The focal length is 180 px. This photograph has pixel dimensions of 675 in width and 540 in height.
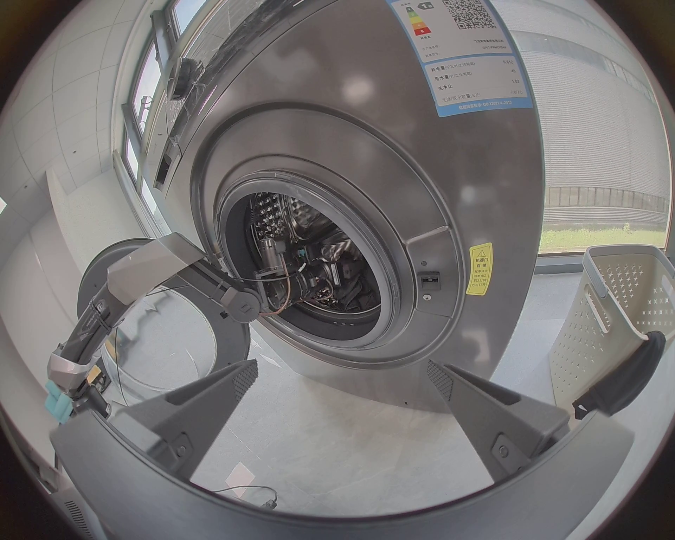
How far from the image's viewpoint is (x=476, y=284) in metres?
0.139

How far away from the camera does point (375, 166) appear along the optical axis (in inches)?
5.01

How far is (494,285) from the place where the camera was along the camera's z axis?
0.429 ft

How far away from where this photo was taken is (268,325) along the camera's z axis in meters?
0.440

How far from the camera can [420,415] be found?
15.15 inches

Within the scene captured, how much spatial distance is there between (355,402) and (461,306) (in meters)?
0.496

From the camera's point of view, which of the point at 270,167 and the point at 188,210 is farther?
the point at 188,210

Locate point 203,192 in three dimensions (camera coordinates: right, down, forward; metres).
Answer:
(-0.221, -0.128, 0.243)

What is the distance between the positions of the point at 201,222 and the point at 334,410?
0.610 meters

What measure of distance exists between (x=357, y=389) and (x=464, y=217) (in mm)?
511

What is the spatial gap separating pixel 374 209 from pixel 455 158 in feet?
0.248

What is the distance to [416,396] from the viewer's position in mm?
339

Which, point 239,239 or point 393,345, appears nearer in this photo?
point 393,345

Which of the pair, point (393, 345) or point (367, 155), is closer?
point (367, 155)

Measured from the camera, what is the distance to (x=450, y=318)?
0.593 ft

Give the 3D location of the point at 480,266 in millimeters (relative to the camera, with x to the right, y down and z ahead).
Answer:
(119, -3, 129)

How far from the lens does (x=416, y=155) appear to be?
105 millimetres
